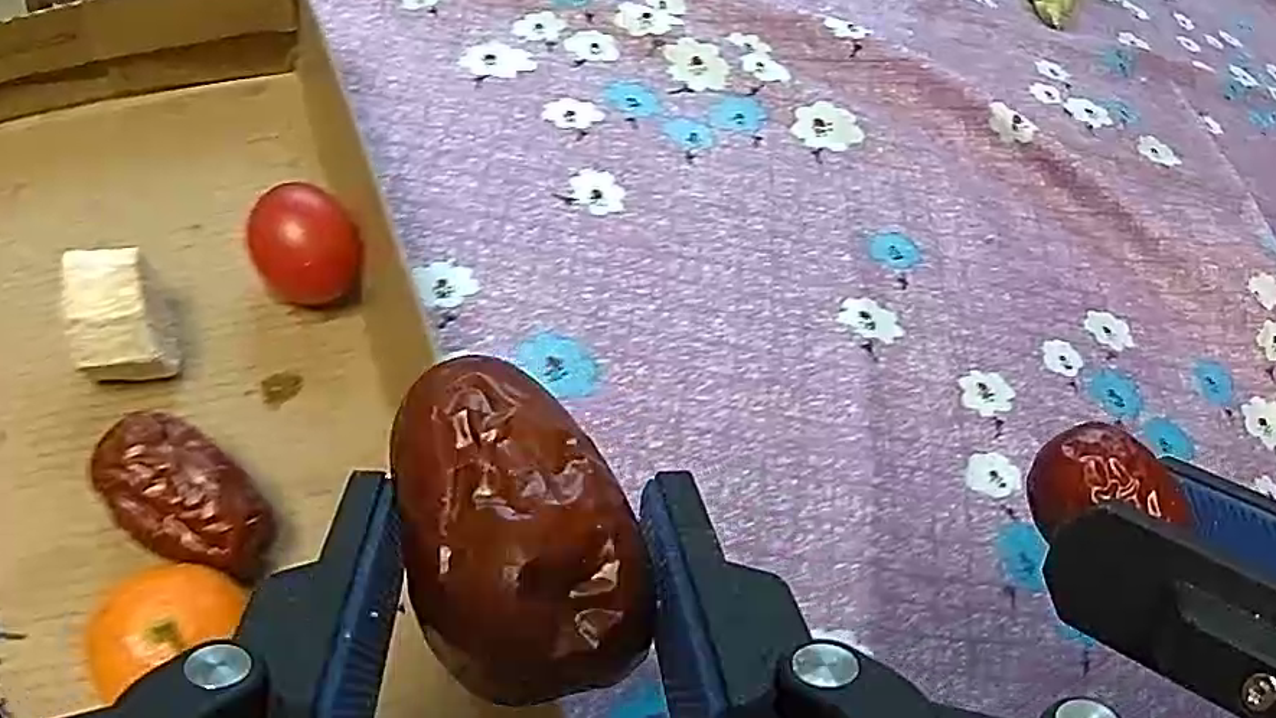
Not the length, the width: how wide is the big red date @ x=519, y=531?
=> 2.9 centimetres.
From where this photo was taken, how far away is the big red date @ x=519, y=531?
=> 10.2 centimetres.
